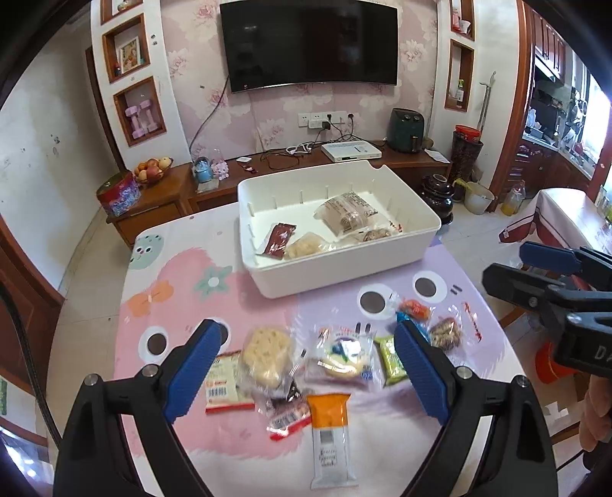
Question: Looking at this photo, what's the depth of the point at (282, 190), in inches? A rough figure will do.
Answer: Close to 19 in.

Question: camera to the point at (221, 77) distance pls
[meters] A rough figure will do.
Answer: Approximately 1.02 m.

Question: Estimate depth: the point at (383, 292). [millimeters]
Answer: It's about 362 mm away.

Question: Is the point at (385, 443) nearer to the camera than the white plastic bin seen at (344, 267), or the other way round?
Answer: Looks like the point at (385, 443).

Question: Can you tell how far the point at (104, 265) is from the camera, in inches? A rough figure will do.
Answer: About 55 in from the camera.

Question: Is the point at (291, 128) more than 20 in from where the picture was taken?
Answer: yep

